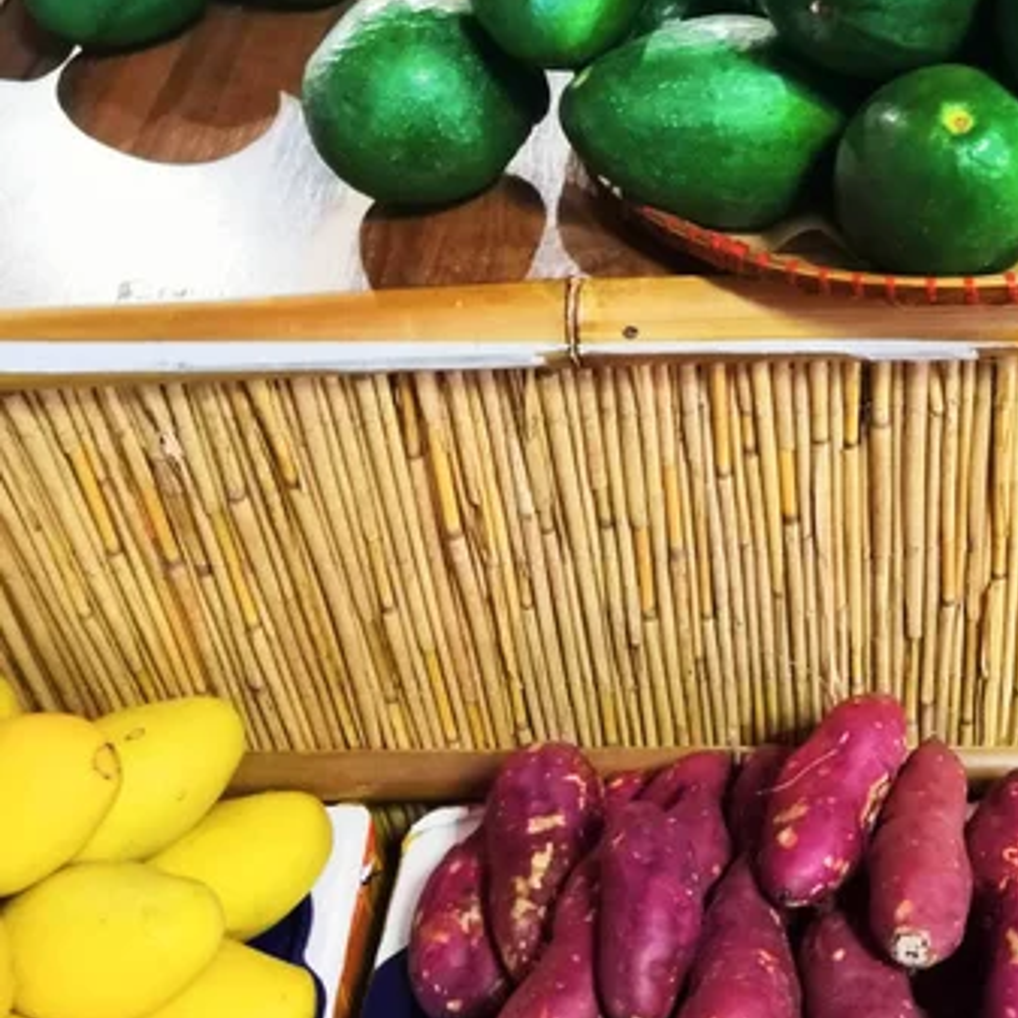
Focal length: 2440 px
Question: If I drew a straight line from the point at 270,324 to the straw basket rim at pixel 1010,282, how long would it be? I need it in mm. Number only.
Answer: 356

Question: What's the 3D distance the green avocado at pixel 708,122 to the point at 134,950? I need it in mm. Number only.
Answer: 486

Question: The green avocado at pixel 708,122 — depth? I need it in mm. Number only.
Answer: 1128

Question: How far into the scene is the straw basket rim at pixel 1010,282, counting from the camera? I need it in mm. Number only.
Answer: 1093

